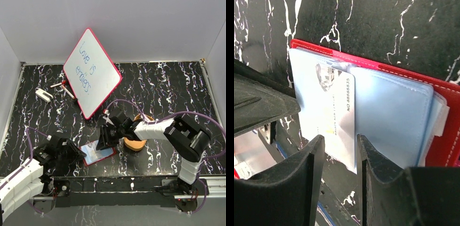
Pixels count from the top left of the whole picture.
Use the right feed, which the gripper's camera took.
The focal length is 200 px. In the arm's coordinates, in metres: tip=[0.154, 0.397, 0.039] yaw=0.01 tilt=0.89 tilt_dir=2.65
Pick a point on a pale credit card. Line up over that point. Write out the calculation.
Pale credit card: at (338, 109)
Spot straight below the gripper: (351, 132)
Error right in the picture: about -0.015 m
Error up in the picture: about 0.015 m
Picture right, in the arm's axes = (cos(yaw), sin(yaw)) = (cos(0.01), sin(0.01)) = (1.000, 0.010)
Picture up, in the arm's axes = (-sin(yaw), cos(yaw)) = (-0.010, 1.000)
Move = error right * picture right + error up * picture up = -0.015 * (1.000, 0.010) + 0.015 * (-0.010, 1.000) = (-0.015, 0.015) m
Goal = tip + move = (0.154, 0.397) + (-0.015, 0.015) = (0.139, 0.412) m
Length of the move = sqrt((-0.015)^2 + 0.015^2) = 0.021 m
Already lined up (within 0.02 m)? 0.021 >= 0.02, so no
